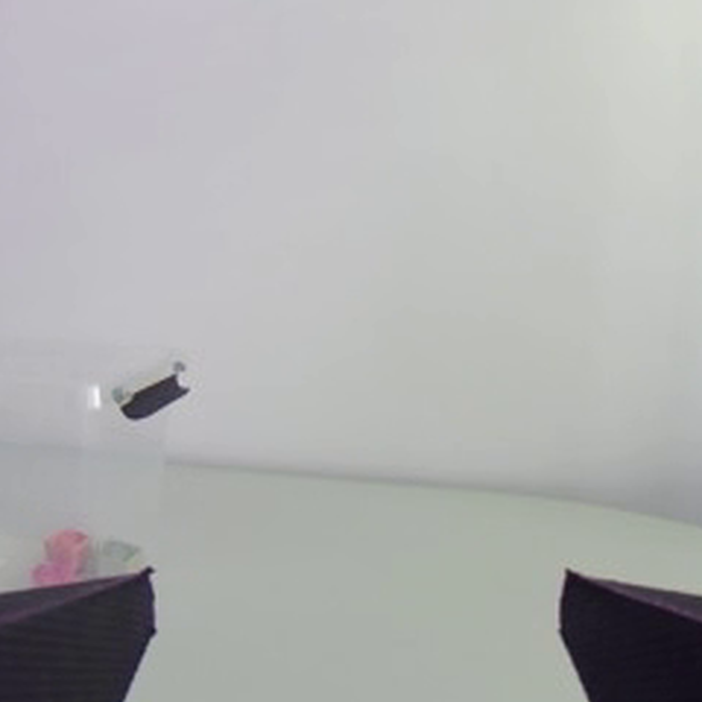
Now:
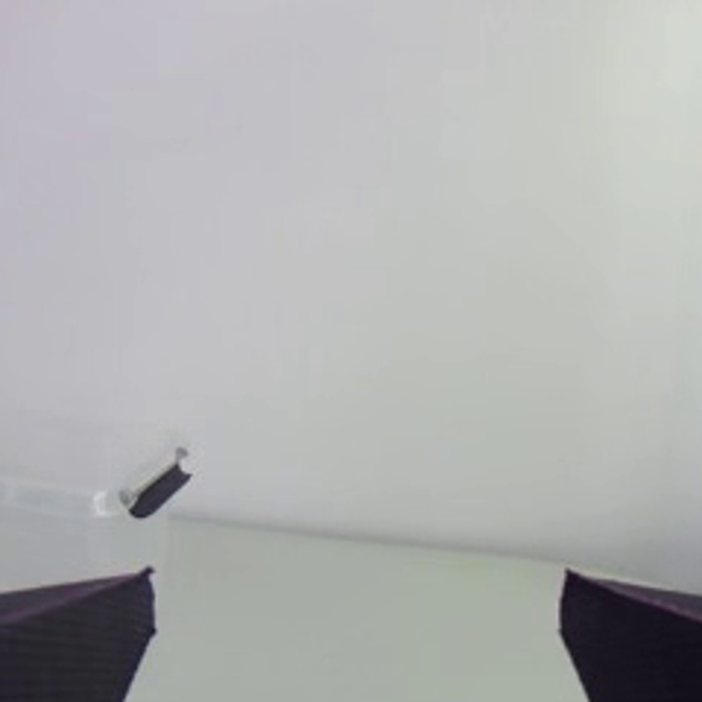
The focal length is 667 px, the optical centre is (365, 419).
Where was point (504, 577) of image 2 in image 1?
[512, 516]
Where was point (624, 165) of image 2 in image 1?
[622, 103]
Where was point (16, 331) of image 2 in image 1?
[10, 279]
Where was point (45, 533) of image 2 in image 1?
[33, 437]
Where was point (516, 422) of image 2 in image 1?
[519, 360]
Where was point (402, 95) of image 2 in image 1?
[398, 35]
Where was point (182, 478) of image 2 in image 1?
[179, 390]
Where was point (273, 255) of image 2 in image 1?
[271, 193]
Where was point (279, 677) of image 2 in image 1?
[280, 605]
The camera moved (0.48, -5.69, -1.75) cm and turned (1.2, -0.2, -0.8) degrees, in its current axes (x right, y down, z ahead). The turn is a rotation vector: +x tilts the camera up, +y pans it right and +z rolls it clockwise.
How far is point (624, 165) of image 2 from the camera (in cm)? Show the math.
Match in image 1: (622, 103)
Lens distortion: too large to triangulate
Estimated depth ≈ 73.6 cm
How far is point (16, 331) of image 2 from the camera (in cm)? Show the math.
Match in image 1: (10, 279)
Lens distortion: too large to triangulate
Estimated depth ≈ 79.8 cm
